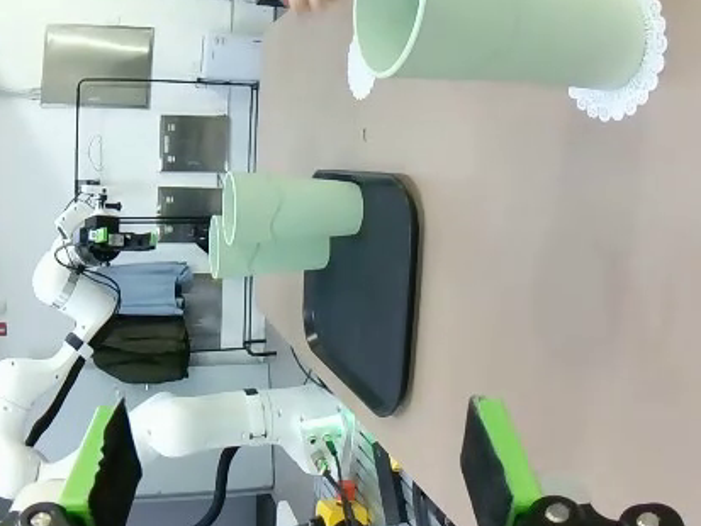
From where the camera stands, is the surface at x=404, y=520 or the surface at x=145, y=265 closer?
Answer:
The surface at x=404, y=520 and the surface at x=145, y=265 differ in depth, and the closer of them is the surface at x=404, y=520.
Depth ordering question: the surface at x=656, y=206 in front of the surface at x=333, y=447 relative to the camera?
Answer:
yep
Out of the surface at x=243, y=313 and the surface at x=525, y=189, which is closer in?
Answer:
Of the surface at x=243, y=313 and the surface at x=525, y=189, nearest the camera position is the surface at x=525, y=189.
How far is the surface at x=333, y=447 from the surface at x=455, y=160? Roughly is fine.
Answer:
The surface at x=333, y=447 and the surface at x=455, y=160 are 76 cm apart.
